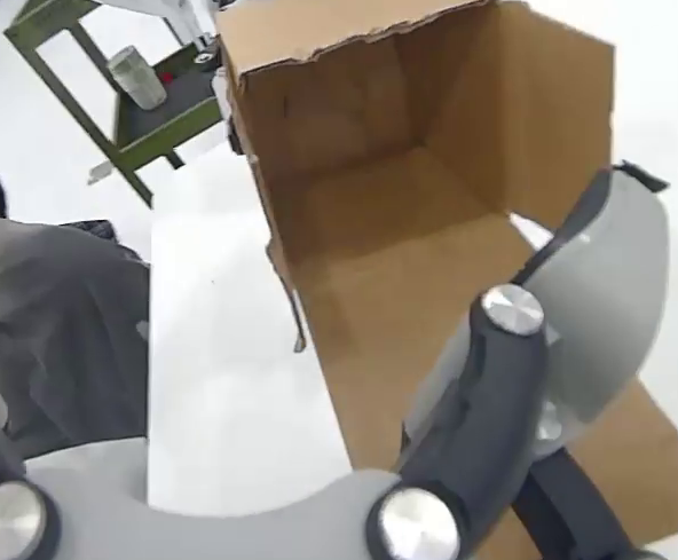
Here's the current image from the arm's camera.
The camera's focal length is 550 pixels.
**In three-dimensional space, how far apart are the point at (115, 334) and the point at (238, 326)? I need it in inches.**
9.4 in.

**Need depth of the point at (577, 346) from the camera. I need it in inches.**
3.5 in.

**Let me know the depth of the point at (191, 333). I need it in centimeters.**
46.8 cm.

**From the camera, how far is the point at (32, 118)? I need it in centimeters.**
250.4 cm.

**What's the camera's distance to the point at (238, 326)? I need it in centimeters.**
45.0 cm.

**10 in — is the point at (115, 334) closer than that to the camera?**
No.

